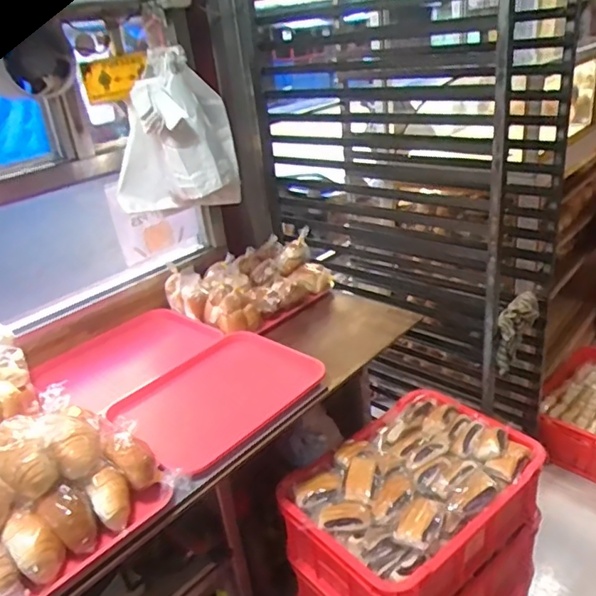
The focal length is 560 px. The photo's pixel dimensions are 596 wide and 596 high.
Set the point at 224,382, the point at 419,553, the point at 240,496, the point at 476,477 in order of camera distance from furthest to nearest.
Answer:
the point at 240,496 → the point at 224,382 → the point at 476,477 → the point at 419,553

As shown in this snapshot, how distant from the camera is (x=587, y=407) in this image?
187.5 centimetres

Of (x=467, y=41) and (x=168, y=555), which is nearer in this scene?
(x=168, y=555)

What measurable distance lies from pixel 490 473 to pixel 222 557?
611mm

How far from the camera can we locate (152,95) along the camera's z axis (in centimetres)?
119.6

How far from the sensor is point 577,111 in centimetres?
200.6

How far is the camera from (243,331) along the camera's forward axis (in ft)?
4.49

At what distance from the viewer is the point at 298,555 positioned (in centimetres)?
124.3

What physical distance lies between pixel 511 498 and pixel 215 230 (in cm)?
104.5

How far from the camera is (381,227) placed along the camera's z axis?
198.2cm

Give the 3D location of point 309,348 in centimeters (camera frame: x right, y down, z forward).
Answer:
(2.7, 12.5, 137.6)

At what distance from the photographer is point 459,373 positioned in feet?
6.80

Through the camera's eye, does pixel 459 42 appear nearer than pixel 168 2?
No

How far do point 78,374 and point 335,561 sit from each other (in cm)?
72.4

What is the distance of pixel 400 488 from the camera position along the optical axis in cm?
115.3

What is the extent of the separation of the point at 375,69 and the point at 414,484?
149.8cm

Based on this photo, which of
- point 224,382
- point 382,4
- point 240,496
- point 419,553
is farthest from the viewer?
point 382,4

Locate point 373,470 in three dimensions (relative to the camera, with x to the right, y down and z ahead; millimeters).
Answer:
(159, 363, 1179)

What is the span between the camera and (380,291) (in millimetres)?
2131

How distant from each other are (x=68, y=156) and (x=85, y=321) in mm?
410

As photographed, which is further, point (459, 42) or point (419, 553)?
point (459, 42)

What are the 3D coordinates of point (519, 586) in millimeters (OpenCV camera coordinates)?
(528, 688, 1335)

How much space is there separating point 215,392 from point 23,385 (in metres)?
0.40
